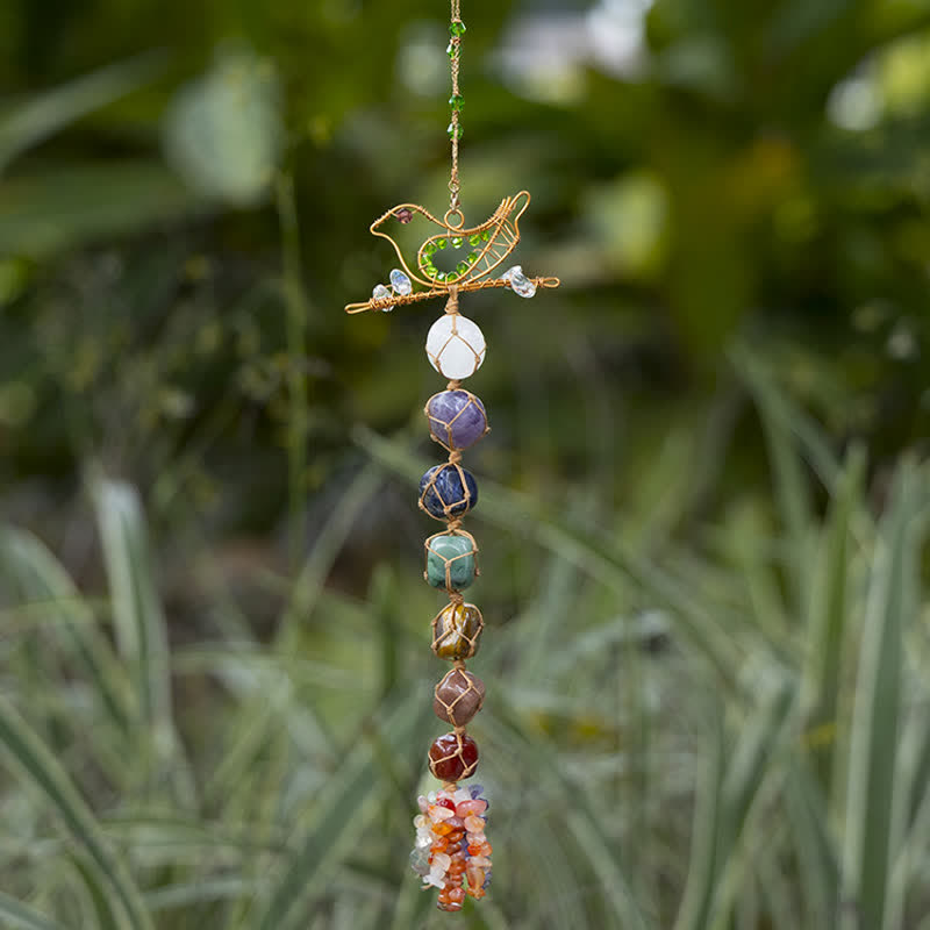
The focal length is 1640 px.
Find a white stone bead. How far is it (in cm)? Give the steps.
Position in the image: (456, 347)
Opposite edges: (445, 314), (464, 377)
Apparent size = √((464 - 445)² + (377 - 314)²) = 66 px
Real size ≈ 2.3 cm
Distance = focal length · real size / apparent size = 1640 · 2.3 / 66 = 57.2 cm
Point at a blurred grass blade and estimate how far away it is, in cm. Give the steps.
Position in the image: (581, 552)
Opposite edges: (355, 430), (738, 650)
Apparent size = √((738 - 355)² + (650 - 430)²) = 442 px
Real size ≈ 21.7 cm
Distance = focal length · real size / apparent size = 1640 · 21.7 / 442 = 80.5 cm
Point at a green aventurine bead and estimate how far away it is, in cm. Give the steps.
Position in the image: (450, 562)
Opposite edges: (448, 536), (452, 589)
Apparent size = √((452 - 448)² + (589 - 536)²) = 53 px
Real size ≈ 1.9 cm
Distance = focal length · real size / apparent size = 1640 · 1.9 / 53 = 58.8 cm
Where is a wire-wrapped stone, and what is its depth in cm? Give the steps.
Position in the image: (456, 419)
Opposite edges: (431, 396), (479, 438)
Apparent size = √((479 - 431)² + (438 - 396)²) = 64 px
Real size ≈ 2.2 cm
Distance = focal length · real size / apparent size = 1640 · 2.2 / 64 = 56.4 cm
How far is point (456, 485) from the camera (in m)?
0.58
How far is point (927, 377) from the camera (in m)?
1.06
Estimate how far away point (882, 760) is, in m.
0.74
